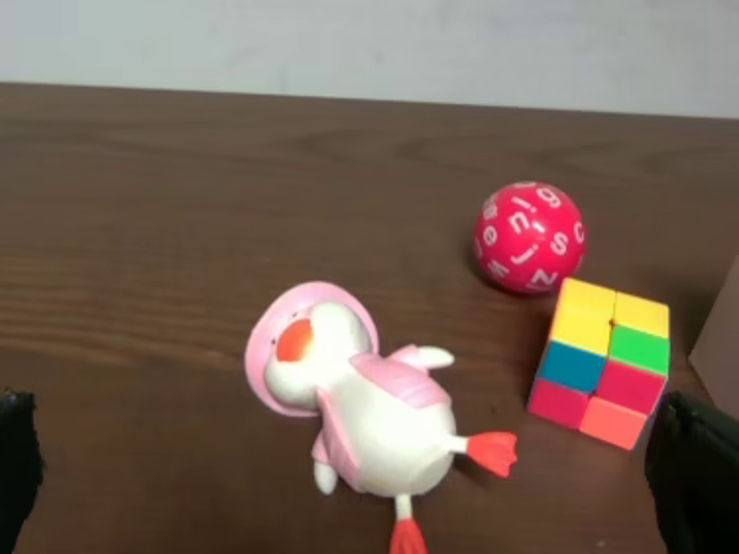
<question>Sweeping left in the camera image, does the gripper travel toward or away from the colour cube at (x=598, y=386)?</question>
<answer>away from</answer>
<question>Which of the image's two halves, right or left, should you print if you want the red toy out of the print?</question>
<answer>left</answer>
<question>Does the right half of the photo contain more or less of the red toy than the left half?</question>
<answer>more</answer>
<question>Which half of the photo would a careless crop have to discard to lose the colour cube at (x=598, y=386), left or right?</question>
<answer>right</answer>
